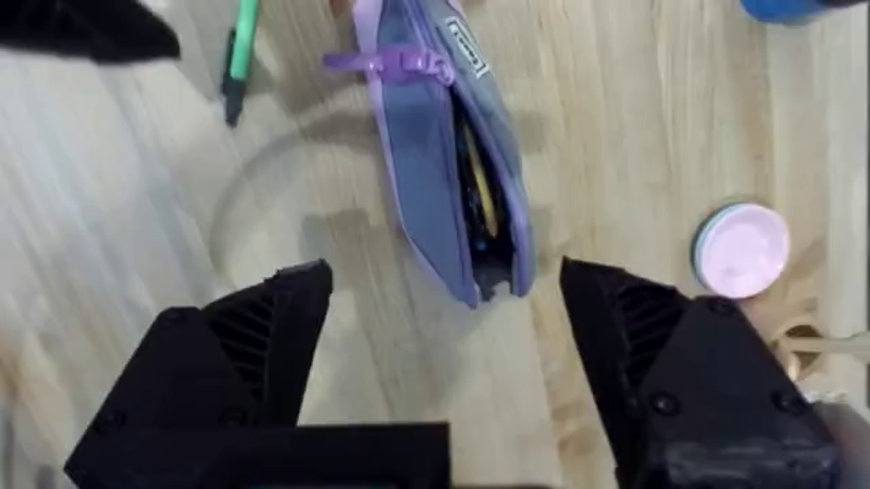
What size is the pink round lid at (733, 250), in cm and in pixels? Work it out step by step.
Actual size ≈ 8.5 cm
Endpoints: (691, 250), (789, 250)
Apparent size = 789 - 691 = 98 px
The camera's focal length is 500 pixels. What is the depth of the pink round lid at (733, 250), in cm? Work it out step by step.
Distance from the camera = focal length * actual size / apparent size = 500 * 8.5 / 98 = 43.4 cm
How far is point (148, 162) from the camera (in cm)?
34.8
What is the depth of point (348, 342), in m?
0.401
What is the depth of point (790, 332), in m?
0.405
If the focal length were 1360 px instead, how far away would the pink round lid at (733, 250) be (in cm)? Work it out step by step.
Distance from the camera = focal length * actual size / apparent size = 1360 * 8.5 / 98 = 118.0 cm
